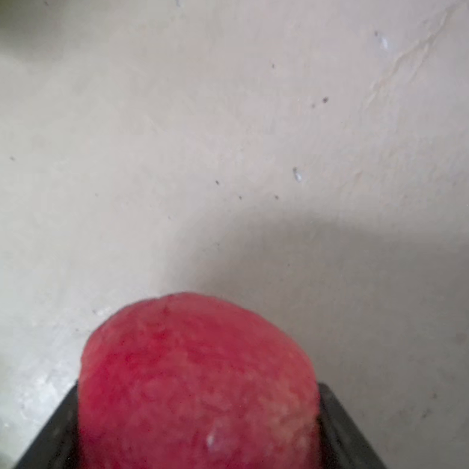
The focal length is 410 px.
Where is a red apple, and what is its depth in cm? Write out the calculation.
Pixel: (195, 384)
Endpoints: (78, 420), (316, 420)
Size in pixels = 316 - 78 = 238 px
Real size ≈ 4.6 cm
Distance from the camera = focal length × real size / size in pixels = 410 × 4.6 / 238 = 7.9 cm
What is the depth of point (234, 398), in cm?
7.3
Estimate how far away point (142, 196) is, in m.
0.152
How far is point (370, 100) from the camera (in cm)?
14.1
